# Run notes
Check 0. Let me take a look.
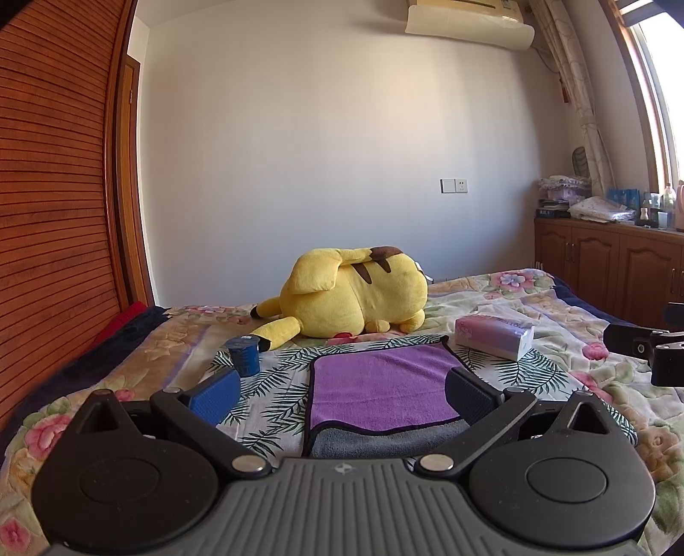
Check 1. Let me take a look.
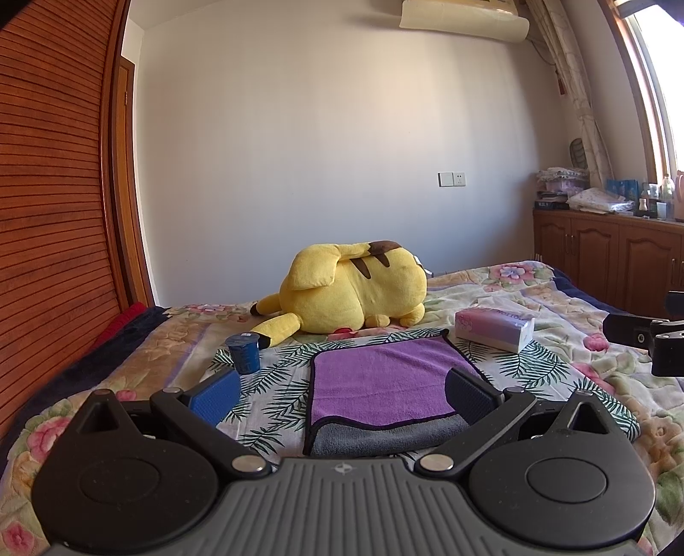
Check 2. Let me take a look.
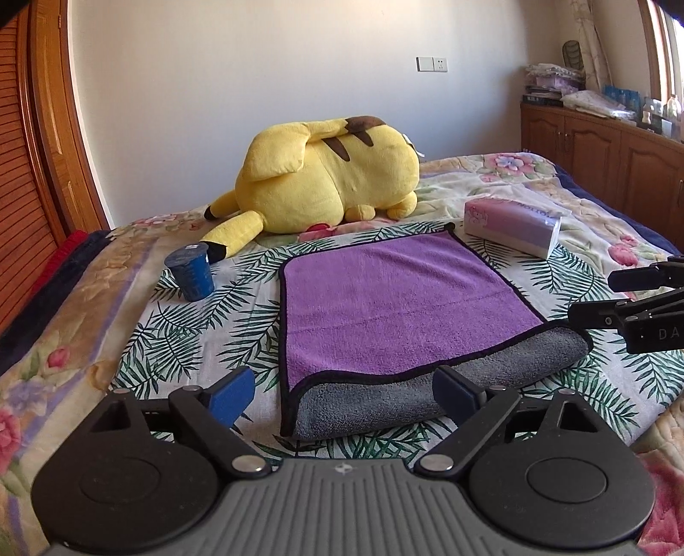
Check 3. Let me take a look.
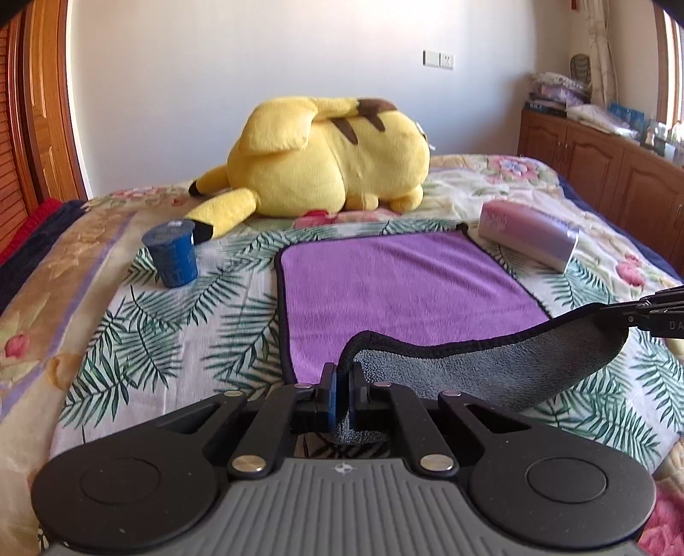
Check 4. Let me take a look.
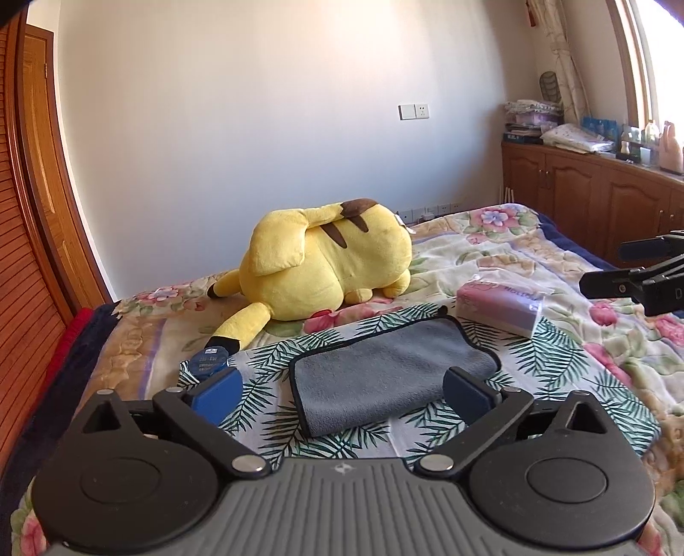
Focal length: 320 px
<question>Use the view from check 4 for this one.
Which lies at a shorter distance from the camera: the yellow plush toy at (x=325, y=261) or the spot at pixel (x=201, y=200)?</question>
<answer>The yellow plush toy at (x=325, y=261), I think.</answer>
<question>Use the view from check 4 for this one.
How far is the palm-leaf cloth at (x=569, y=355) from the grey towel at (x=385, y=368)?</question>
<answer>Close to 30cm.</answer>
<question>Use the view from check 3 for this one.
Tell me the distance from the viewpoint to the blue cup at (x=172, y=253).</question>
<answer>The blue cup at (x=172, y=253) sits about 31cm away.</answer>
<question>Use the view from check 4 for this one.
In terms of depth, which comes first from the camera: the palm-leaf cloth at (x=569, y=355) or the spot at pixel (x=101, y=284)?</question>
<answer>That would be the palm-leaf cloth at (x=569, y=355).</answer>
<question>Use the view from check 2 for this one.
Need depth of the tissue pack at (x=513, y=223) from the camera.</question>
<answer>The tissue pack at (x=513, y=223) sits about 42cm away.</answer>
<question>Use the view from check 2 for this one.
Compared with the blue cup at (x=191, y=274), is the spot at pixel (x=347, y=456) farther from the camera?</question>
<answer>no</answer>
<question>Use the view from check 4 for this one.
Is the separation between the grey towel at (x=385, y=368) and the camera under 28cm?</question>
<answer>no</answer>
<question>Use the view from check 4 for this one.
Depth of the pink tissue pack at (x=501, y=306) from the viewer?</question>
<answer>Estimated at 48cm.</answer>
